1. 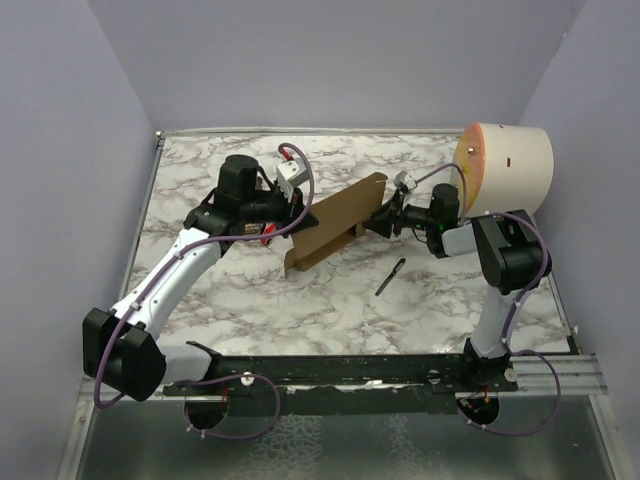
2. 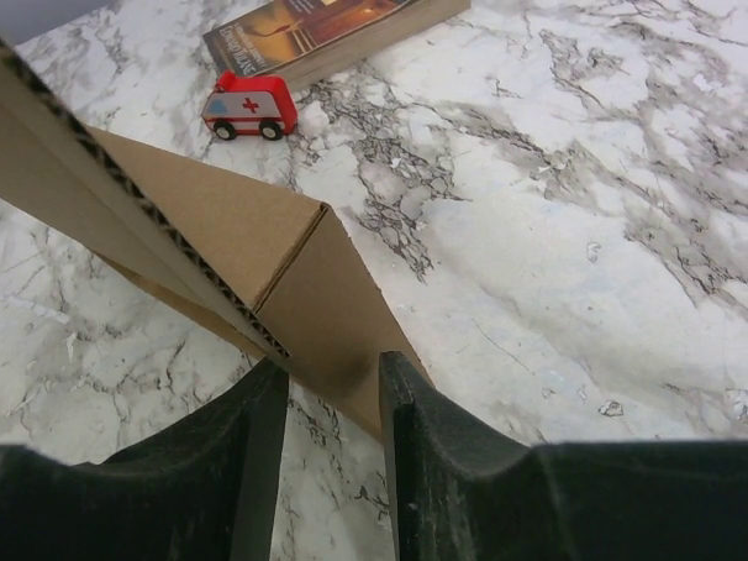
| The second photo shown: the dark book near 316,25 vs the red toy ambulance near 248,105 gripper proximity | the red toy ambulance |
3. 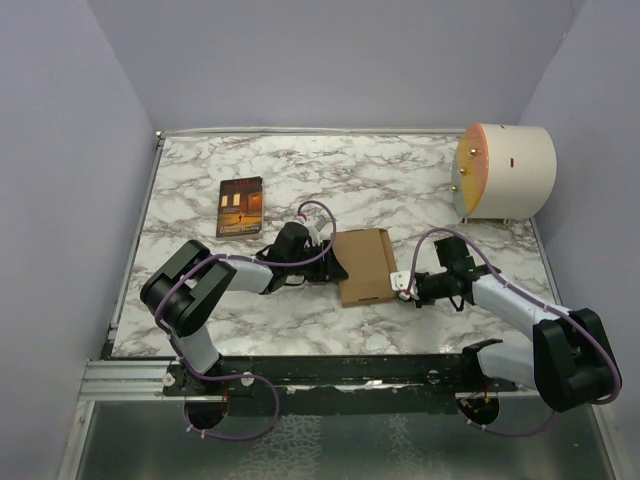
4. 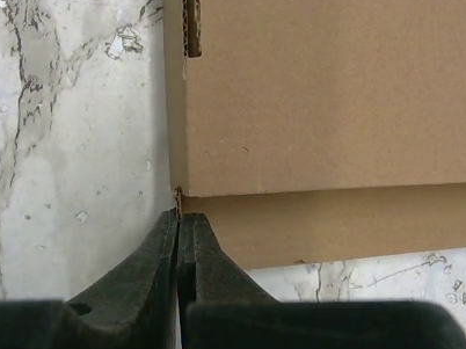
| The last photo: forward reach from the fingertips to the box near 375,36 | 4 centimeters |
